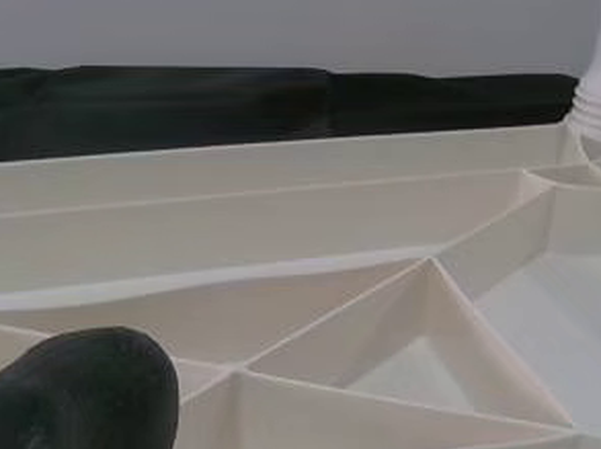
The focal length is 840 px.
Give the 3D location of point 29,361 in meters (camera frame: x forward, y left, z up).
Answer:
(0.084, 0.027, -0.014)

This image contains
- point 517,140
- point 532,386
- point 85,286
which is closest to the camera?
point 532,386

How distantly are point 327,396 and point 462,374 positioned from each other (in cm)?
5.9

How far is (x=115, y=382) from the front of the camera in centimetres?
8.8

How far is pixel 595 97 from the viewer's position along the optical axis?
1.319 feet

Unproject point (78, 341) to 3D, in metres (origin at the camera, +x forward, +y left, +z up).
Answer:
(0.092, 0.024, -0.013)

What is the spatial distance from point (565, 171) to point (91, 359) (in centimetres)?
32.5

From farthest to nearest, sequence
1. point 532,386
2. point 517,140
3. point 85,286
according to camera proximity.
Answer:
point 517,140 → point 85,286 → point 532,386

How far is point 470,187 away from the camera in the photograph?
1.186ft

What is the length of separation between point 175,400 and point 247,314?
6.87 inches

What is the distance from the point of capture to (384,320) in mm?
278

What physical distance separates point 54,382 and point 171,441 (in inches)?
1.04

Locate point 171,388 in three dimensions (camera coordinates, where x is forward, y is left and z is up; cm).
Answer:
(10.1, 1.6, -2.0)

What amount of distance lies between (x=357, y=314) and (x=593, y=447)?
87 millimetres

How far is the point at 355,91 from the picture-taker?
549 millimetres

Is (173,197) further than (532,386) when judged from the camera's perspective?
Yes

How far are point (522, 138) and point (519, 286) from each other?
0.326 ft

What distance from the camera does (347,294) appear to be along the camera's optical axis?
287 mm

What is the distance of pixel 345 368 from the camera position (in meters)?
0.26

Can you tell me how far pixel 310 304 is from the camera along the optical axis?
0.928 ft

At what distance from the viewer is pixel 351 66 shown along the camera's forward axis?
0.62m

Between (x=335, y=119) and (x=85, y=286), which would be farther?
(x=335, y=119)
